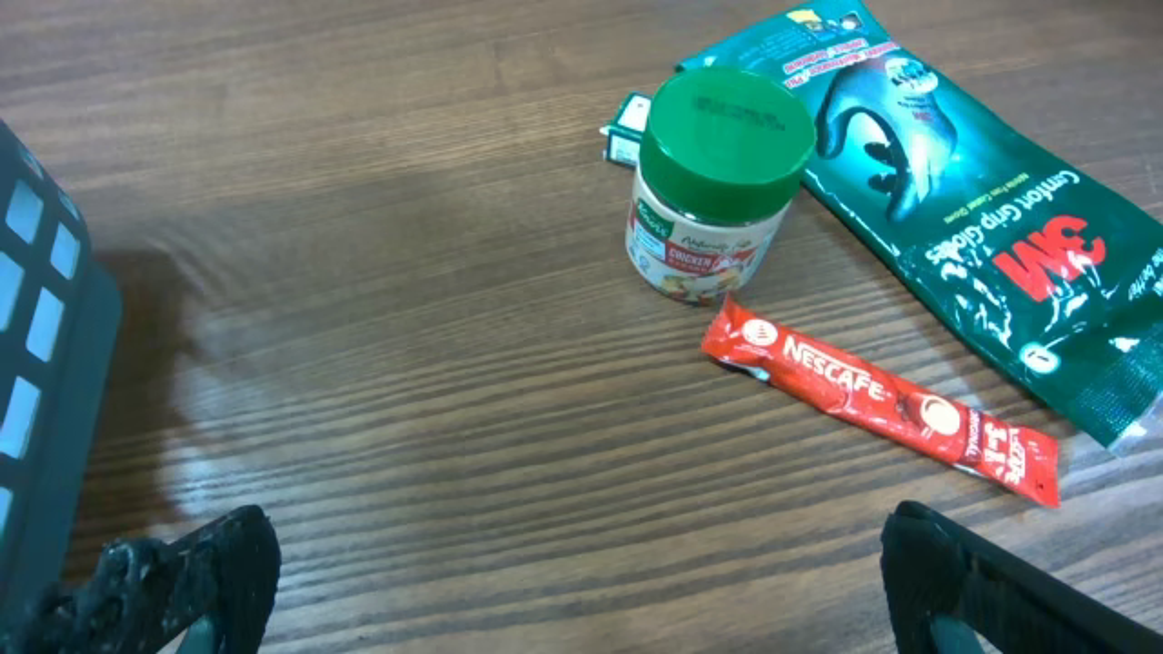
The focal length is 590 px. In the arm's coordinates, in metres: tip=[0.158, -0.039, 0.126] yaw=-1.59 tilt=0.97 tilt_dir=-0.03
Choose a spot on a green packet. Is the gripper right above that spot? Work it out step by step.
Green packet: pixel (1023, 251)
Where the gripper would land: (572, 605)
Offset right in the picture ≈ 0.219 m
Offset up in the picture ≈ 0.159 m
Picture right, in the arm's axes = (cos(yaw), sin(yaw)) = (cos(-1.59), sin(-1.59)) = (-0.019, -1.000)
Picture up, in the arm's axes = (-sin(yaw), cos(yaw)) = (1.000, -0.019)
Move = offset right × picture right + offset up × picture up = 0.219 × (-0.019, -1.000) + 0.159 × (1.000, -0.019) = (0.155, -0.222) m
New position = tip + move = (0.158, -0.039) + (0.155, -0.222) = (0.313, -0.261) m
Length of the move = √(0.155² + (-0.222)²) = 0.271 m
Lined up (within 0.02 m)? 0.271 ≥ 0.02, so no
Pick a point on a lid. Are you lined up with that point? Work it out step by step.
Lid: pixel (729, 138)
Where the gripper would land: (572, 605)
Offset right in the picture ≈ 0.055 m
Offset up in the picture ≈ 0.155 m
Picture right, in the arm's axes = (cos(yaw), sin(yaw)) = (cos(-1.59), sin(-1.59)) = (-0.019, -1.000)
Picture up, in the arm's axes = (-sin(yaw), cos(yaw)) = (1.000, -0.019)
Move = offset right × picture right + offset up × picture up = 0.055 × (-0.019, -1.000) + 0.155 × (1.000, -0.019) = (0.154, -0.058) m
New position = tip + move = (0.158, -0.039) + (0.154, -0.058) = (0.312, -0.097) m
Length of the move = √(0.154² + (-0.058)²) = 0.165 m
Lined up (within 0.02 m)? 0.165 ≥ 0.02, so no
